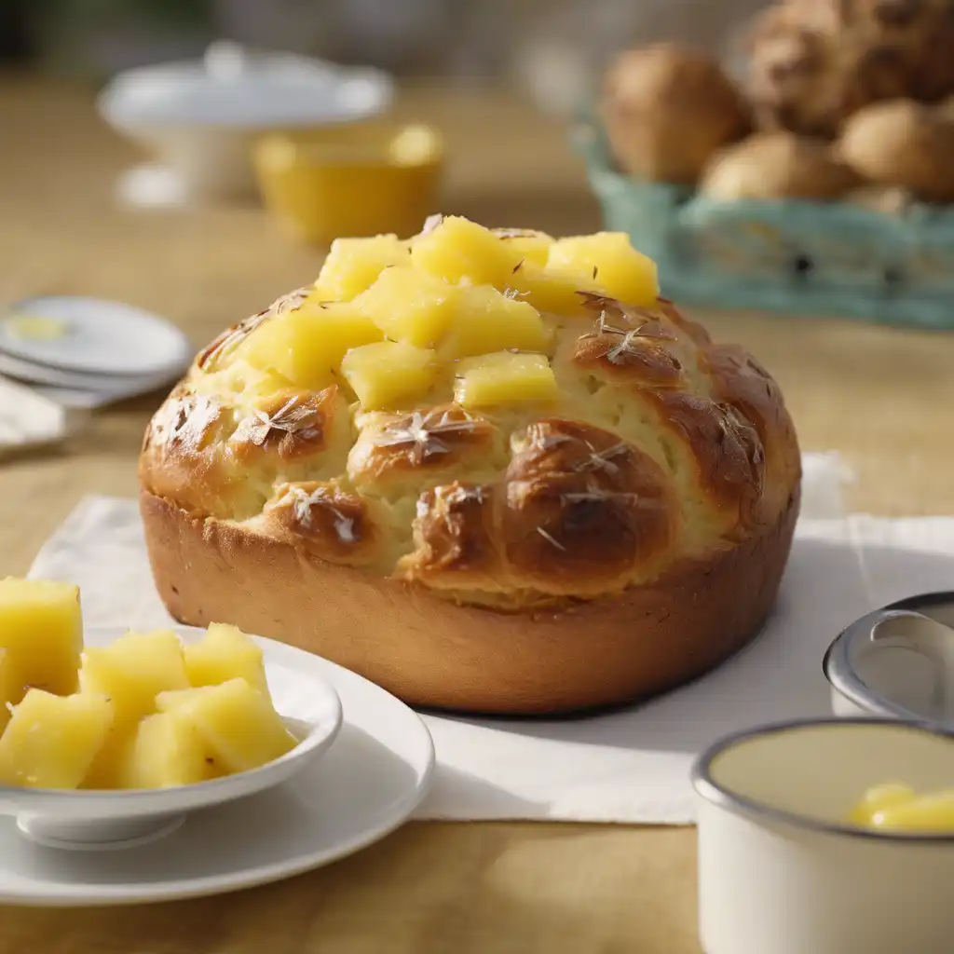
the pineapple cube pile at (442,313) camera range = 850mm
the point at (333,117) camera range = 1547mm
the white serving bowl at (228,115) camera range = 1560mm
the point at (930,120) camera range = 1224mm
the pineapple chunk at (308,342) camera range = 859mm
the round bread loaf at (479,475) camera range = 829mm
